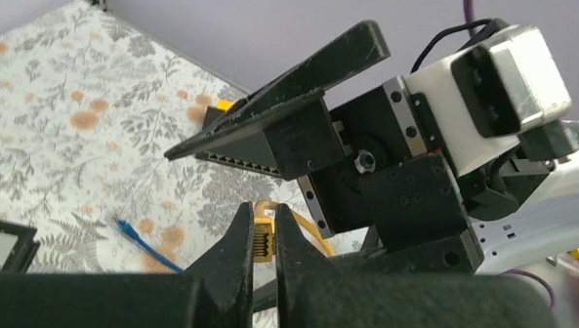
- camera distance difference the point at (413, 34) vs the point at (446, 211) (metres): 0.476
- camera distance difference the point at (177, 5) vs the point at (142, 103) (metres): 0.119
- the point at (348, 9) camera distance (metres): 0.699
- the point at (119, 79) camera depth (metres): 0.716
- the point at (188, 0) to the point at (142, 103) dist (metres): 0.246
